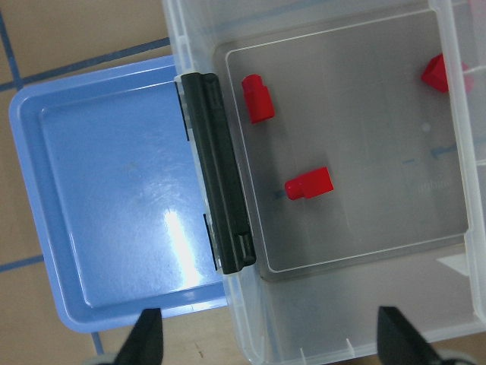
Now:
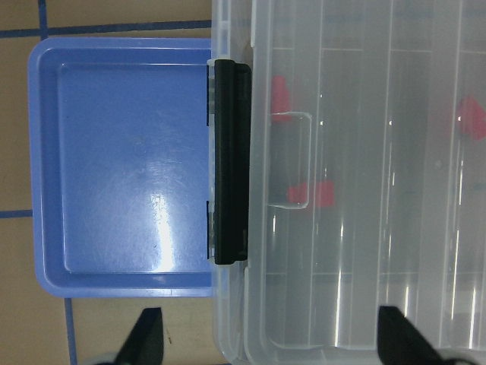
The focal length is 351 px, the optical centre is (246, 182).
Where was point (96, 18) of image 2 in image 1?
[65, 58]
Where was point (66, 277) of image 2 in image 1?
[88, 313]
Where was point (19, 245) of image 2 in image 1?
[38, 292]
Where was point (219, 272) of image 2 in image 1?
[229, 281]
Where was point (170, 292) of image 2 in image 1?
[191, 307]
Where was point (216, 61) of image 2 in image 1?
[182, 76]
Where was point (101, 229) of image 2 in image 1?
[113, 260]
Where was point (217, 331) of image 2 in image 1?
[239, 338]
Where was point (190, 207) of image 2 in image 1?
[193, 221]
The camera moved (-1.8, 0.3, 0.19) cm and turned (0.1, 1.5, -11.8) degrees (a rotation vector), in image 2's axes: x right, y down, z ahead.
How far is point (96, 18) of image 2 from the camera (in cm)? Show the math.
In image 1: (65, 58)
Lens distortion: small
Corrected for the turn = (65, 58) rotated by (-0.1, -1.5, 11.8) degrees = (83, 21)
Shift in x = 83 - 96 = -13 px
Pixels from centre = 83 - 246 = -163 px
Depth = (focal length * move right - pixels from centre * move ahead) / shift = (351 * (-1.8) - (-163) * 0.19) / (-13) = (-631.8 - (-30.97)) / (-13) = -600.83 / (-13) = 46.2 cm
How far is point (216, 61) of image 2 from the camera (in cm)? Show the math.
In image 1: (182, 76)
Lens distortion: small
Corrected for the turn = (182, 76) rotated by (-0.1, -1.5, 11.8) degrees = (196, 64)
Shift in x = 196 - 216 = -20 px
Pixels from centre = 196 - 246 = -50 px
Depth = (focal length * move right - pixels from centre * move ahead) / shift = (351 * (-1.8) - (-50) * 0.19) / (-20) = (-631.8 - (-9.5)) / (-20) = -622.3 / (-20) = 31.1 cm
